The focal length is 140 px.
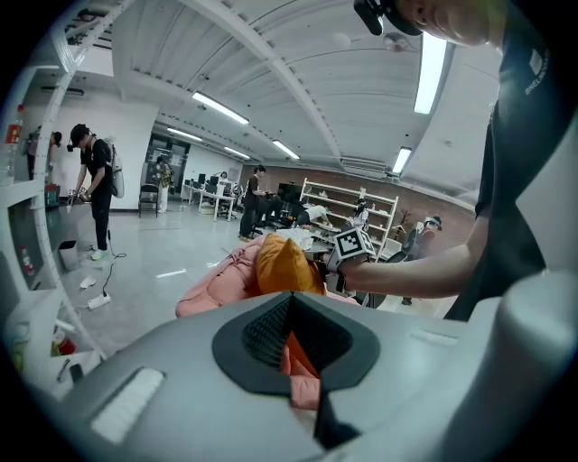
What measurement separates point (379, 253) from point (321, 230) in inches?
76.95

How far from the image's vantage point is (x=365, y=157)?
3.435m

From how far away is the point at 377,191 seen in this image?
3.943 m

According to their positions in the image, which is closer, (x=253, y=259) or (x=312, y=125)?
(x=253, y=259)

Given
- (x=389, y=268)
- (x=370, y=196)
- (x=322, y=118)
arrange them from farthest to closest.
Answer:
(x=370, y=196) > (x=322, y=118) > (x=389, y=268)

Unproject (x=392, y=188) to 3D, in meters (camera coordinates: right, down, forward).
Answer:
(3.225, -1.245, 3.694)

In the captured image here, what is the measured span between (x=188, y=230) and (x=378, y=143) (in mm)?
4653

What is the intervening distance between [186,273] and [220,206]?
335.0 centimetres

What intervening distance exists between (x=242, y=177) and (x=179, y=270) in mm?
5085

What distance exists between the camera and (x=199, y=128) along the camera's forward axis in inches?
136.52

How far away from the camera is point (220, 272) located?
1.133 feet

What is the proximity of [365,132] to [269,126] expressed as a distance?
2364 millimetres

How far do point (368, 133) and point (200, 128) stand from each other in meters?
4.981

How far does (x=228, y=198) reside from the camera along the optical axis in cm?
371.8

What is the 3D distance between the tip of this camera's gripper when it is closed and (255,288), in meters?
0.385

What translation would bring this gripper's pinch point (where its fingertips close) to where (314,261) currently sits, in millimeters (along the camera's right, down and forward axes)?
(56, 42, 258)

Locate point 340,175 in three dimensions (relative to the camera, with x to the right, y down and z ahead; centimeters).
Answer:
(172.2, -183.8, 453.2)

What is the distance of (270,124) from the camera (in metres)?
3.007

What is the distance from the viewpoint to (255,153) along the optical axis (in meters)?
4.981

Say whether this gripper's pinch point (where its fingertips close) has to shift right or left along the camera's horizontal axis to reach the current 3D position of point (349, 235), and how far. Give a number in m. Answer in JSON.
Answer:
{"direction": "right", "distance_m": 0.134}

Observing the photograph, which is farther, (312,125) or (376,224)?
(376,224)

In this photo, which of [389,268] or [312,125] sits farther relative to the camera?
[312,125]

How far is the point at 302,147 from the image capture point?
4034mm

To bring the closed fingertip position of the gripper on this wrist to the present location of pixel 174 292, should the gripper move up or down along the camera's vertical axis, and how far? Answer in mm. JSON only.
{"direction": "down", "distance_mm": 616}

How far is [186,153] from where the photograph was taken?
172.34 inches

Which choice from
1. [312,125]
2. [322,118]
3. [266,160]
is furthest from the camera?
[266,160]

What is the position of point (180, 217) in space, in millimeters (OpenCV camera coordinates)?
(-2957, -239, 3016)
